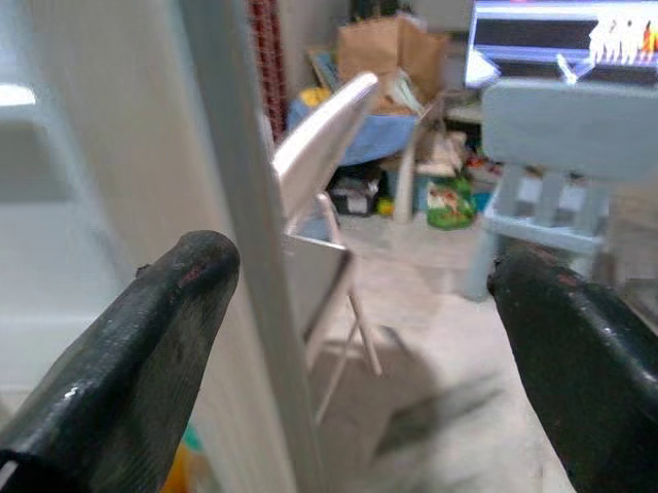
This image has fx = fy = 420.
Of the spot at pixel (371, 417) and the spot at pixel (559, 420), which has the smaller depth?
The spot at pixel (559, 420) is in front.

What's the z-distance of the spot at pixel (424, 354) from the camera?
About 1019 mm.

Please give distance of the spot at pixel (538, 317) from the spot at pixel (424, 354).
Looks like 991 mm.

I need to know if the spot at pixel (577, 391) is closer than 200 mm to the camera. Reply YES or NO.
YES.

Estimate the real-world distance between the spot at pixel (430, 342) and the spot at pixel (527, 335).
It's about 1015 mm.

